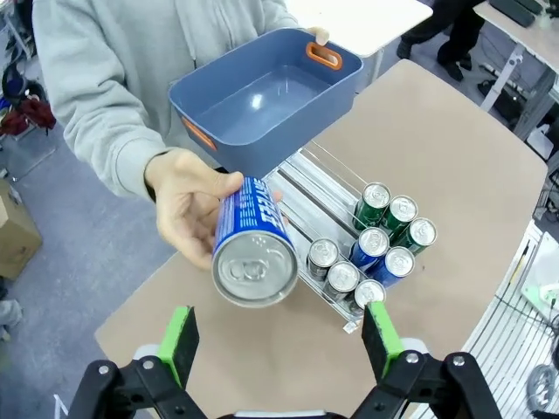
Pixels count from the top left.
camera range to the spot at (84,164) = 1.83 meters
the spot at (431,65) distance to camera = 2.13 meters
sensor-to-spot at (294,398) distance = 0.53 meters
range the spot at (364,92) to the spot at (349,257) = 0.49 meters
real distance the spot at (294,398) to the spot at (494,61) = 3.12 meters
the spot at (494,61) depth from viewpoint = 2.20 meters
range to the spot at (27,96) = 1.58 meters
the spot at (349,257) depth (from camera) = 0.60 meters
